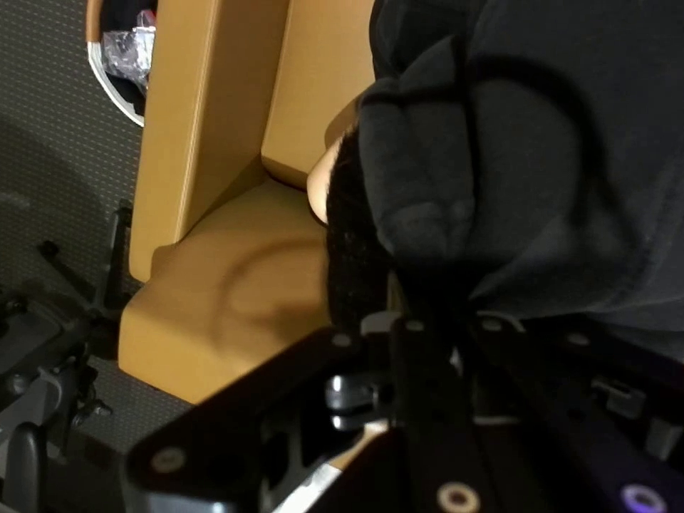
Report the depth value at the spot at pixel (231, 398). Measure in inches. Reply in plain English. From the viewpoint of this photo, the spot at pixel (231, 398) is 3.9 inches away.
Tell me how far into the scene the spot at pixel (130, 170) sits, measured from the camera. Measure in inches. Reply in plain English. The spot at pixel (130, 170) sits 65.9 inches from the camera.
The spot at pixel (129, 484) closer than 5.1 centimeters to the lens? Nope
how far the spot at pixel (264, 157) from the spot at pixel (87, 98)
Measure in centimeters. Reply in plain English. In the real scene, the spot at pixel (264, 157) and the spot at pixel (87, 98) are separated by 87.1 centimeters, point to point.
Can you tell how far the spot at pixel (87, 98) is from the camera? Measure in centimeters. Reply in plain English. Seen from the camera, the spot at pixel (87, 98) lies at a depth of 163.7 centimeters.
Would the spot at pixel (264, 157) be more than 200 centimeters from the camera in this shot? Nope
